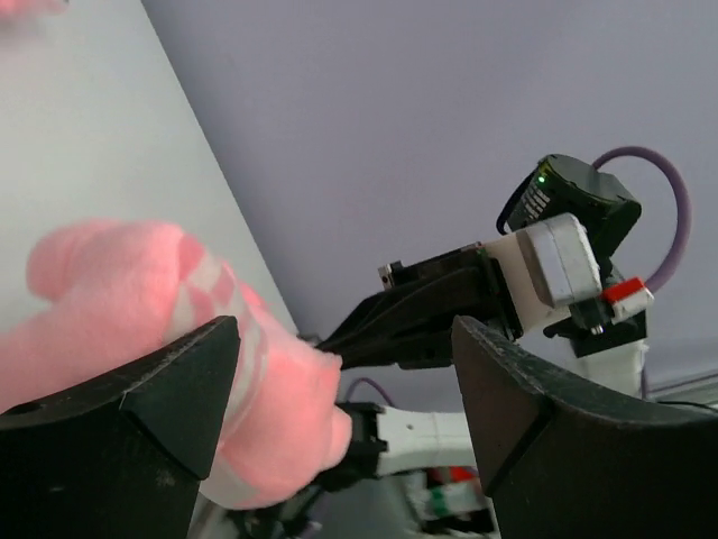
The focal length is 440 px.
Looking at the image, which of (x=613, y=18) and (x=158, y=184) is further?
(x=613, y=18)

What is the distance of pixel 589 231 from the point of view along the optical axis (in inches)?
10.94

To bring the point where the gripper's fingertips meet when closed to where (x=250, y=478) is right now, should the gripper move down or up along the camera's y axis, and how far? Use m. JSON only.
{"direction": "down", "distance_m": 0.081}

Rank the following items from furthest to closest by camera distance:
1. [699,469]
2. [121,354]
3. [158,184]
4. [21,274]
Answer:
[158,184] > [21,274] > [121,354] > [699,469]

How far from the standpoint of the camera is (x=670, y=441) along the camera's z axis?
45 mm

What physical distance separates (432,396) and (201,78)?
2.296 feet

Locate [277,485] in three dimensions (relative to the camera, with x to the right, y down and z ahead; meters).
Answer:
(-0.042, 0.103, 0.215)

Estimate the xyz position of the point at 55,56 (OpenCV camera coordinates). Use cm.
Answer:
(-31.6, -22.6, 44.8)

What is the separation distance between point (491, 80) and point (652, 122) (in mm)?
241

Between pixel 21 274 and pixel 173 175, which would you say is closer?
pixel 21 274

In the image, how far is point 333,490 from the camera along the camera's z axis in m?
0.499

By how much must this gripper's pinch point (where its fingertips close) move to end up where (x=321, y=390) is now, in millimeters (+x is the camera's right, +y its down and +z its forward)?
(-15, 43, 79)

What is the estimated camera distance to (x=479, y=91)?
662mm

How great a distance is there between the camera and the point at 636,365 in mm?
376

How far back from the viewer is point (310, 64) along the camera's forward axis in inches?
27.35

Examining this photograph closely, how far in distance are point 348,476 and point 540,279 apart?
0.357 m

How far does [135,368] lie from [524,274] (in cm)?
20.0

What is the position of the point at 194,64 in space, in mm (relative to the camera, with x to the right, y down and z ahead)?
(-276, -347, 716)

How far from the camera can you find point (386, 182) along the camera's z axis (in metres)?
0.732

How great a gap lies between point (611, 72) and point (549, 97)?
88 millimetres

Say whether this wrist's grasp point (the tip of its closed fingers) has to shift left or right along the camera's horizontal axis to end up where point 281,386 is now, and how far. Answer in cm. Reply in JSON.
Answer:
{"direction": "left", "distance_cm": 3.2}

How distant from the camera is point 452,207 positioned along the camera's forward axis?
72.6 centimetres

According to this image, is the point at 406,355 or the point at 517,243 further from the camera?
the point at 406,355

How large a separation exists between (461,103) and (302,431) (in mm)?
597

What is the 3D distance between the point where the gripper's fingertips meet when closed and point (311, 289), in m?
0.662

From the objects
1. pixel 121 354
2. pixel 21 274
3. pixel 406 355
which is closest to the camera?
pixel 121 354

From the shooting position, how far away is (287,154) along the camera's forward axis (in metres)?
0.739
